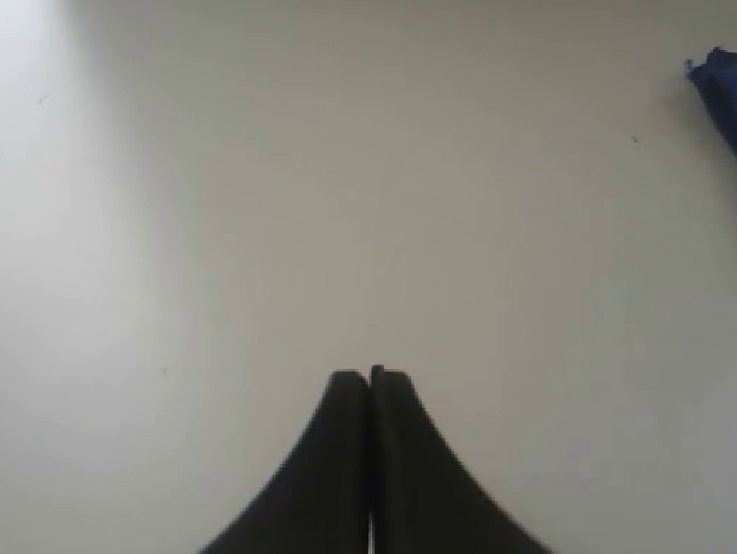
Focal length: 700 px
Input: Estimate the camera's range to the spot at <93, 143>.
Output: 39.8 cm.
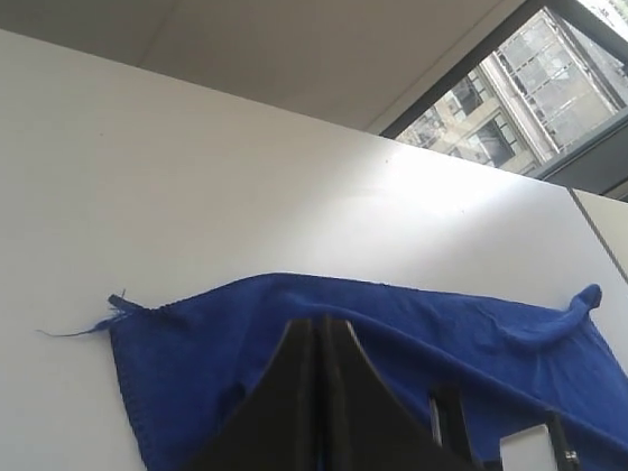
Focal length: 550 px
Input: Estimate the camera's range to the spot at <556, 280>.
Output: 73.5 cm.
